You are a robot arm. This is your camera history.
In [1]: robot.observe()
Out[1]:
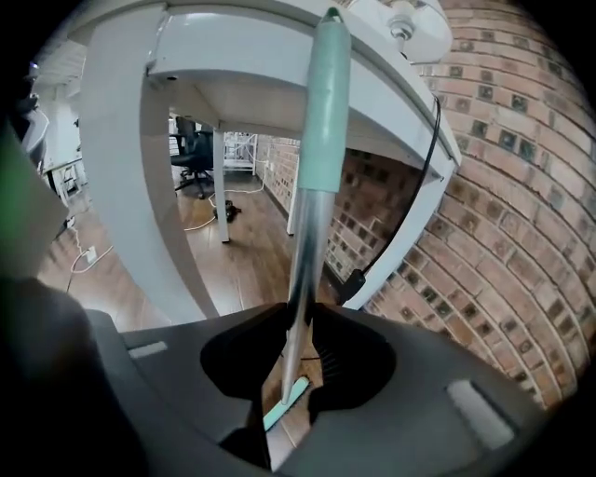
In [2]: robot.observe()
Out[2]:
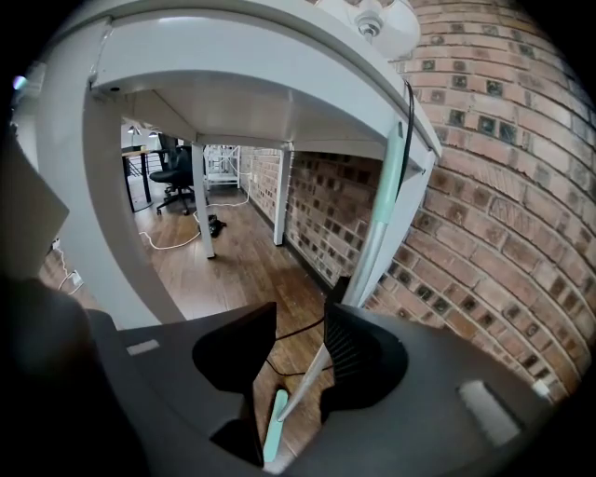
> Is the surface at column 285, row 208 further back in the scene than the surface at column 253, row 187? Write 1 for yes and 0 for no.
0
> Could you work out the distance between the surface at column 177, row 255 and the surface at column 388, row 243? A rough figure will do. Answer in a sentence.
I'd say 119 cm.
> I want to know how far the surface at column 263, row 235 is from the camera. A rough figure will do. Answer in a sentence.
The surface at column 263, row 235 sits about 122 cm away.
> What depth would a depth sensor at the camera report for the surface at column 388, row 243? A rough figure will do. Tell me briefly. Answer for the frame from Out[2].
Depth: 34 cm.
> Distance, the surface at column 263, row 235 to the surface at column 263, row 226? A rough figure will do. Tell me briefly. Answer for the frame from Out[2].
~16 cm
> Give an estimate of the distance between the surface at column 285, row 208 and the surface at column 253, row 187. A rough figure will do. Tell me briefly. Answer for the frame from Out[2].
~97 cm
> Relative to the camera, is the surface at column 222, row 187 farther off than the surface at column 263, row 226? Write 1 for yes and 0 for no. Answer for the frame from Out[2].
1
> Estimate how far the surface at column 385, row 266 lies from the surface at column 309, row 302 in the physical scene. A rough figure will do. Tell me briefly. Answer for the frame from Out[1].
Roughly 41 cm in a straight line.
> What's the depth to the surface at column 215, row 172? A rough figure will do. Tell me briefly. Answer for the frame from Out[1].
Depth: 66 cm.
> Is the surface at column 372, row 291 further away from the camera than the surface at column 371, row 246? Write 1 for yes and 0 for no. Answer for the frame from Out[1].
0
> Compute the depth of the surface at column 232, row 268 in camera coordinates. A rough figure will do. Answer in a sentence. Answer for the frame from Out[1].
I'd estimate 76 cm.
